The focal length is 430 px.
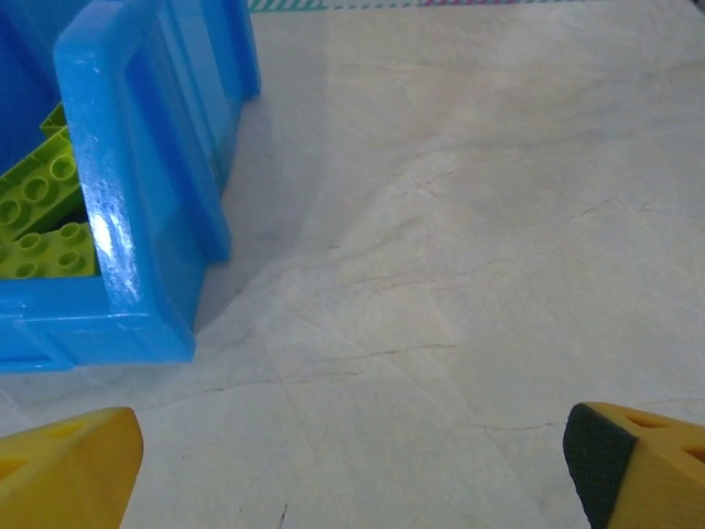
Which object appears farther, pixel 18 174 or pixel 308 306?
pixel 18 174

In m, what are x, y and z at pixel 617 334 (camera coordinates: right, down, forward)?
(0.108, 0.027, 0.172)

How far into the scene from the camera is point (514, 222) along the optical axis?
21.0cm

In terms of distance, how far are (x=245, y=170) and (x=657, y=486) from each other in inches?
8.72

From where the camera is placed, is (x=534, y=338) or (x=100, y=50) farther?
(x=534, y=338)

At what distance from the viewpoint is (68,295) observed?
0.408 ft

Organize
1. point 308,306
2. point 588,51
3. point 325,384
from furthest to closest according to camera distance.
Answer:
point 588,51, point 308,306, point 325,384

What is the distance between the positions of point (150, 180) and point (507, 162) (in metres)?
0.182

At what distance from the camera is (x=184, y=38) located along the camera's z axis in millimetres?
173

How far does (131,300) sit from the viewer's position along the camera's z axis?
119 mm

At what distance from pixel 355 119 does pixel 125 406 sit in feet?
0.650

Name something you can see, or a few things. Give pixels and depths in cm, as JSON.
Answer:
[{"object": "legos", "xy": [44, 198], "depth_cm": 19.9}]

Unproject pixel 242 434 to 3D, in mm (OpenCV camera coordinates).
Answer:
(-37, 60, 154)

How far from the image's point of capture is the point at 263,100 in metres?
0.283

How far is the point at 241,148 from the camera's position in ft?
0.831

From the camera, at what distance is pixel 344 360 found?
17.0 cm

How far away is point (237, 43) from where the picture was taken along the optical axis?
10.17 inches

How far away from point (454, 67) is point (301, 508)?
0.284m
